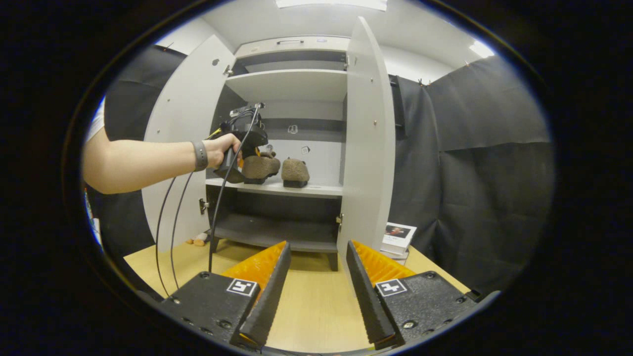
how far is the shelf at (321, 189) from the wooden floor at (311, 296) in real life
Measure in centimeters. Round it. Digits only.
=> 36
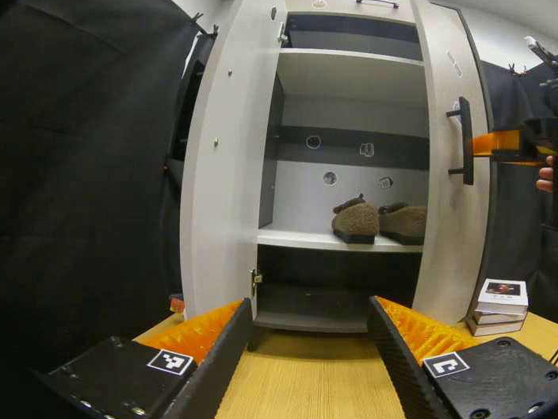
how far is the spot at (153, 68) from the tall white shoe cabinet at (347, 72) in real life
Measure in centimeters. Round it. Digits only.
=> 74
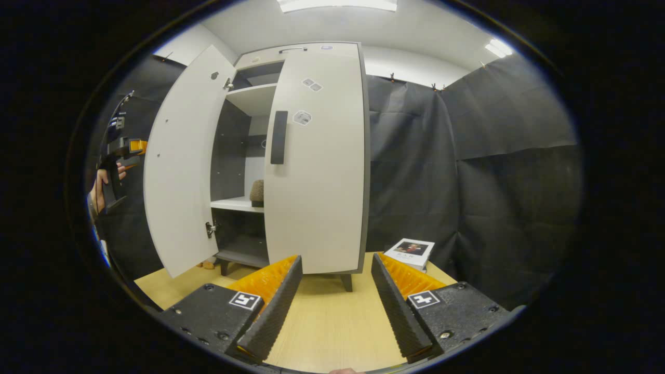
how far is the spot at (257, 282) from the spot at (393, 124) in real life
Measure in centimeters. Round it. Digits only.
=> 114
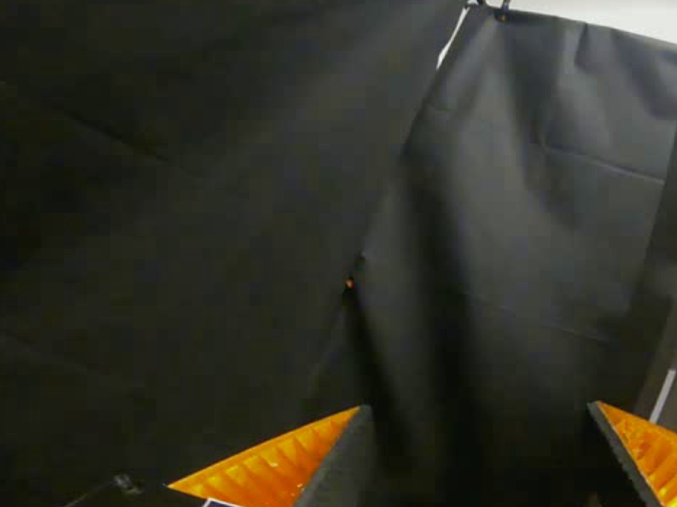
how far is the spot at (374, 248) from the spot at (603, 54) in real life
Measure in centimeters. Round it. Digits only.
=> 67
